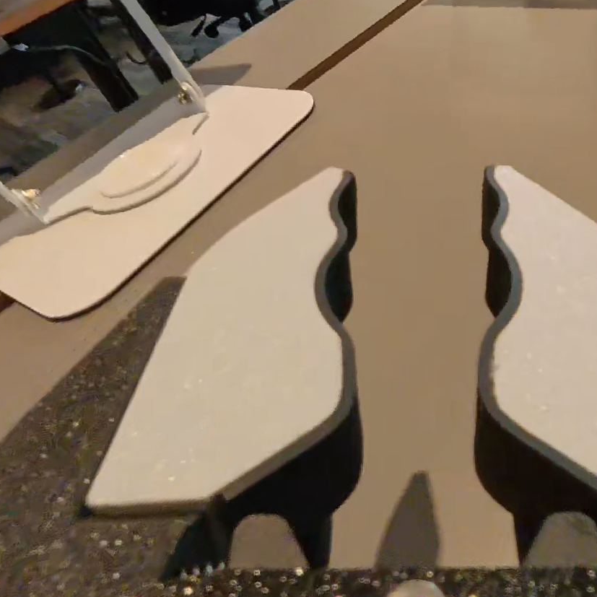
the spot at (x=20, y=131)/the spot at (x=286, y=337) farther from lens: spot at (x=20, y=131)
viewer distance to the spot at (x=335, y=204) (centimeters): 11.0
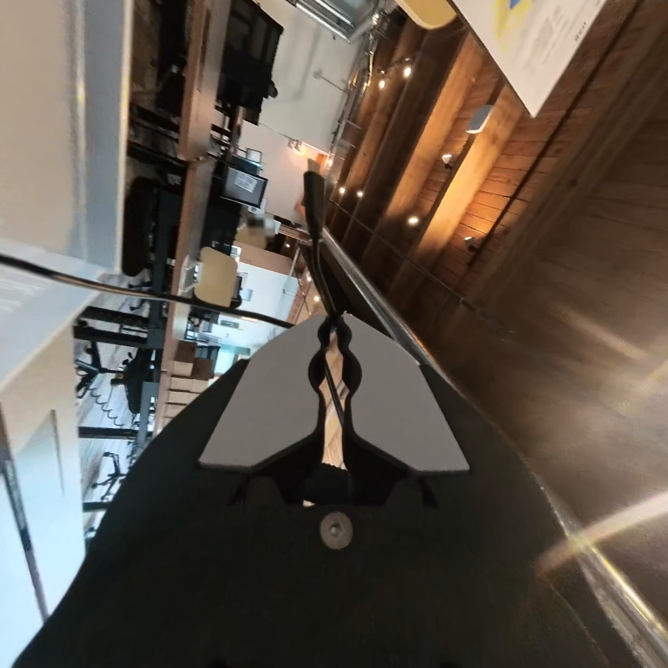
the spot at (x=122, y=232)/the spot at (x=592, y=505) farther from lens: spot at (x=592, y=505)
viewer distance to the spot at (x=309, y=661) (centimeters): 3.7
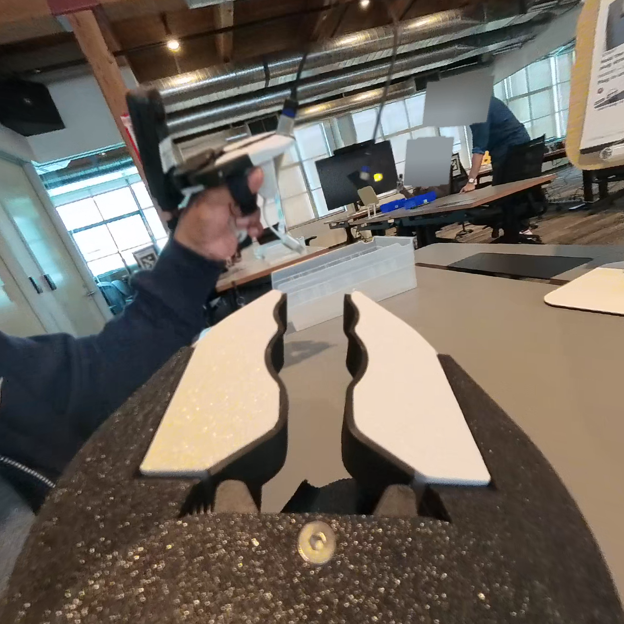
the spot at (x=435, y=214)/the spot at (x=81, y=365) farther from lens: spot at (x=435, y=214)
viewer distance to the spot at (x=25, y=133) (centimeters): 358.3
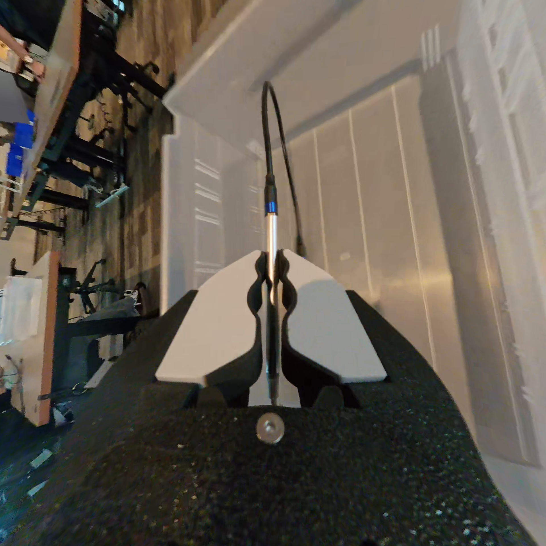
the spot at (x=537, y=7)/the spot at (x=94, y=193) farther from lens: spot at (x=94, y=193)
viewer distance to the spot at (x=18, y=375) (centimeters): 124.6
